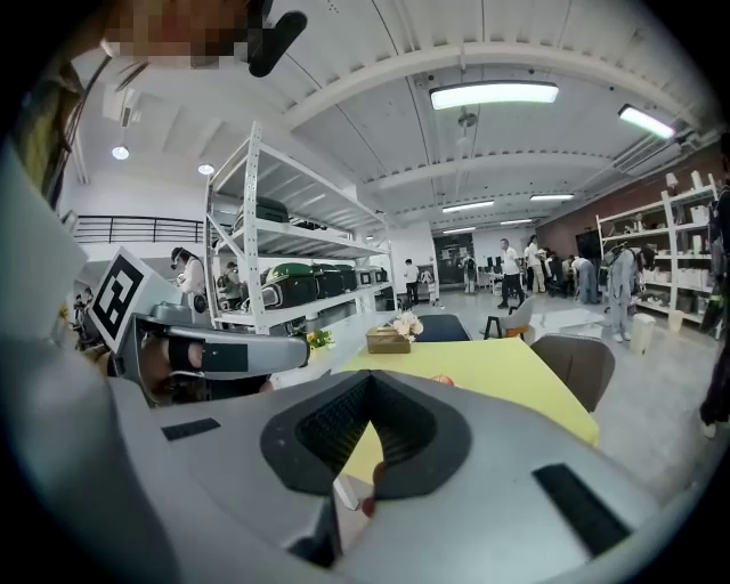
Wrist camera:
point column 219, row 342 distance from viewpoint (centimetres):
9.3
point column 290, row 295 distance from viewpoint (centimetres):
86.3
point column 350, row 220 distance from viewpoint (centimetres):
207.6
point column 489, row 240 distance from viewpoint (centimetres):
541.8
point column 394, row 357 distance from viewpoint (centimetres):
75.1
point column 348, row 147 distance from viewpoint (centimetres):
201.0
